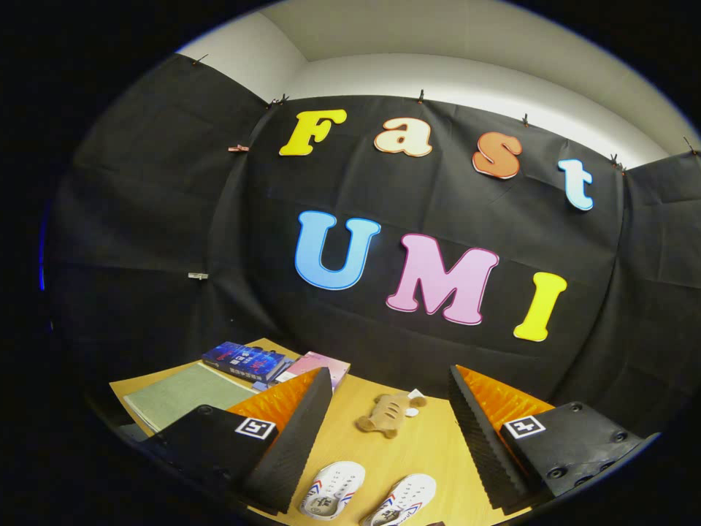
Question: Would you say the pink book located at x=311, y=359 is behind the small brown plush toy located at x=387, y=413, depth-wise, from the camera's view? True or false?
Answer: true

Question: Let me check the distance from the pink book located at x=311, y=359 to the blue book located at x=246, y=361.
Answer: The actual distance between the pink book located at x=311, y=359 and the blue book located at x=246, y=361 is close to 23.3 cm.

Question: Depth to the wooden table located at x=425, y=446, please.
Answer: In this image, the depth of the wooden table located at x=425, y=446 is roughly 43.0 cm.

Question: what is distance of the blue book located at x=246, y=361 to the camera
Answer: The distance between the lens and the blue book located at x=246, y=361 is 70.6 cm.

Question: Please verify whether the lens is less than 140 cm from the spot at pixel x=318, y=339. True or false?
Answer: true

